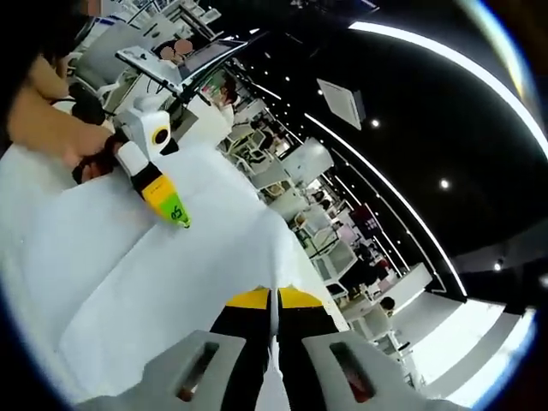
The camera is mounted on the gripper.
[request] How far away does the spot at pixel <402, 213> sit from the point where this was shot in m?
[reply] 4.21
[request] How far away does the spot at pixel <366, 326> sit from the point where this was shot in m?
[reply] 1.72
[request] How far away does the spot at pixel <308, 231> sit from the point where this was shot in m?
[reply] 3.68
[request] How far away does the spot at pixel <304, 261> sit from the point where this was shot in m?
[reply] 0.87
[request] How far away does the spot at pixel <180, 300> sit from the point where this was shot in m?
[reply] 0.10
